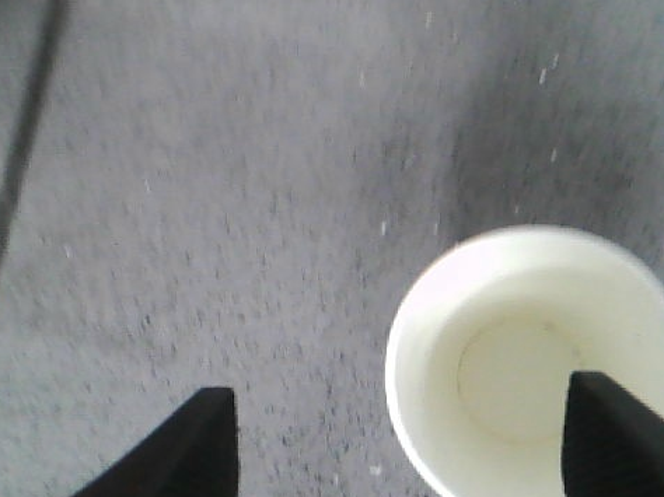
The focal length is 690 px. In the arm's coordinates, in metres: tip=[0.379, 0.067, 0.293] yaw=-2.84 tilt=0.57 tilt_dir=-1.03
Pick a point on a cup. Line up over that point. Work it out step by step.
Cup: at (527, 307)
Where the gripper would land: (453, 395)
Offset right in the image ≈ 0.031 m
Offset up in the image ≈ 0.034 m
Image right, in the arm's axes = (cos(yaw), sin(yaw)) = (cos(-2.84), sin(-2.84)) = (-0.955, -0.297)
Image up, in the arm's axes = (-sin(yaw), cos(yaw)) = (0.297, -0.955)
Move = offset right × image right + offset up × image up = 0.031 × (-0.955, -0.297) + 0.034 × (0.297, -0.955) = (-0.020, -0.042) m
Target = tip + move = (0.379, 0.067) + (-0.020, -0.042) = (0.359, 0.025) m
Length of the move = √((-0.020)² + (-0.042)²) = 0.047 m
Already lined up (within 0.02 m)? 0.047 ≥ 0.02, so no
